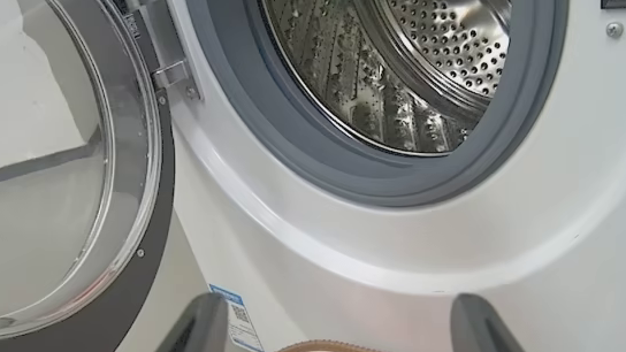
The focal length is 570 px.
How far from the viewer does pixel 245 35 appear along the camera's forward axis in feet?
1.765

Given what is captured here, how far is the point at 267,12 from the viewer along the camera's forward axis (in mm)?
557

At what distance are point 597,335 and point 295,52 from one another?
15.32 inches

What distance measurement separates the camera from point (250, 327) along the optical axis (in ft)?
2.361

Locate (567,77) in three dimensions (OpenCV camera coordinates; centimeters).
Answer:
(14.9, -5.8, 33.8)

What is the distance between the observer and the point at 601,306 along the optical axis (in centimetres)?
37.1

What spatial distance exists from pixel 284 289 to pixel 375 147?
0.185 metres

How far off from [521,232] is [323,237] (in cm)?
20.5

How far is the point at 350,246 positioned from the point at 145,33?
0.271 metres

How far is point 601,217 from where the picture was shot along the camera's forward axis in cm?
34.5

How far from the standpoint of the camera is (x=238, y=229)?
0.611m

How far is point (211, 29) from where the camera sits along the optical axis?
51.1cm

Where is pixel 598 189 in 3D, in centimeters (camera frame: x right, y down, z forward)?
(17.5, 0.8, 34.8)

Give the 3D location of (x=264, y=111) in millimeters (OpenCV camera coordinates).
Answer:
(-47, -59, 533)

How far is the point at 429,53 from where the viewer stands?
0.753 metres

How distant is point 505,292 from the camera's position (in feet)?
1.366

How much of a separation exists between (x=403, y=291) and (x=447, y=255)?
5.5 centimetres
